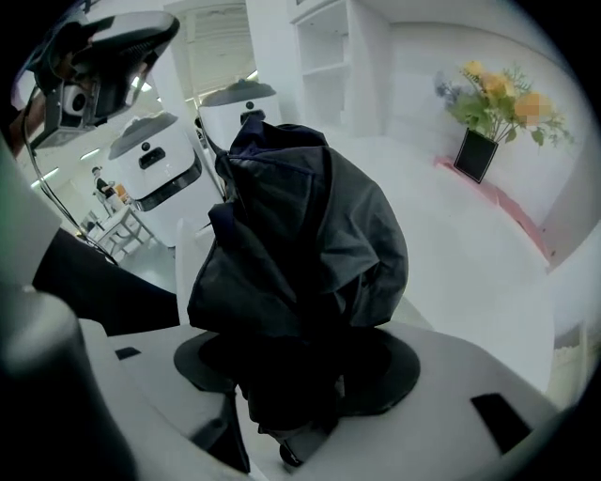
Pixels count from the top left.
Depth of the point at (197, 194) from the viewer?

About 635 millimetres.

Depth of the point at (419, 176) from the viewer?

About 236 millimetres.

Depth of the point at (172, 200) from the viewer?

About 569 millimetres.

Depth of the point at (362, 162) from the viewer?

About 279 millimetres.

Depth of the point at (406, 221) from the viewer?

About 159 millimetres.

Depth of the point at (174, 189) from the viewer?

About 557 millimetres.

